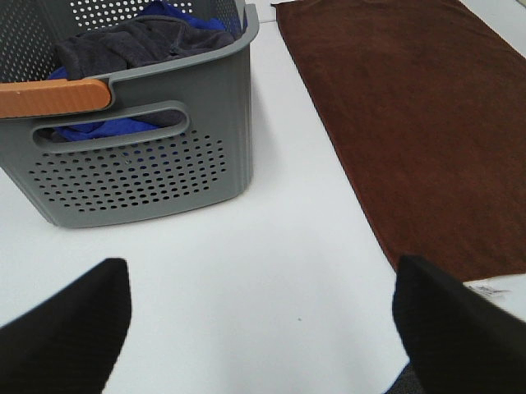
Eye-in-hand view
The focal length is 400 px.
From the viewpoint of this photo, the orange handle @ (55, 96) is 0.284 meters away.
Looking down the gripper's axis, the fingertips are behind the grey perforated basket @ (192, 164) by 0.263 meters.
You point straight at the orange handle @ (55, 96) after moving 0.140 meters left and 0.025 meters up.
